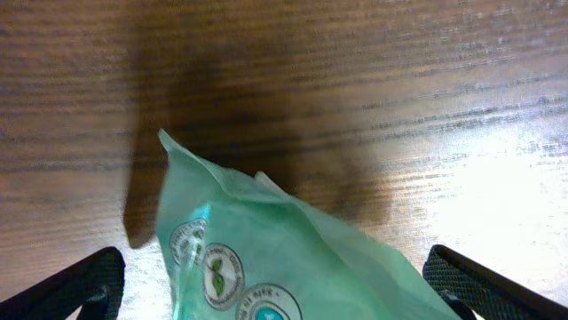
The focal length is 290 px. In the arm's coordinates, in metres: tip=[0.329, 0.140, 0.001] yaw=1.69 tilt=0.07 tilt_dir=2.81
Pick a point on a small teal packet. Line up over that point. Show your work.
Small teal packet: pixel (269, 261)
Spot straight below the gripper: (280, 238)
Offset right in the picture ≈ -0.003 m
Offset up in the picture ≈ 0.019 m (measured in the arm's xy plane; from this camera angle, the point appears below the landing spot)
Picture right, in the arm's axes = (cos(yaw), sin(yaw)) = (cos(1.69), sin(1.69)) = (-0.119, 0.993)
Picture up, in the arm's axes = (-sin(yaw), cos(yaw)) = (-0.993, -0.119)
Move = offset right * picture right + offset up * picture up = -0.003 * (-0.119, 0.993) + 0.019 * (-0.993, -0.119) = (-0.019, -0.005) m
Goal = tip + move = (0.329, 0.140) + (-0.019, -0.005) = (0.310, 0.135) m
Length of the move = sqrt((-0.019)^2 + (-0.005)^2) = 0.01965 m
Lined up already (within 0.02 m)? 0.01965 < 0.02, so yes
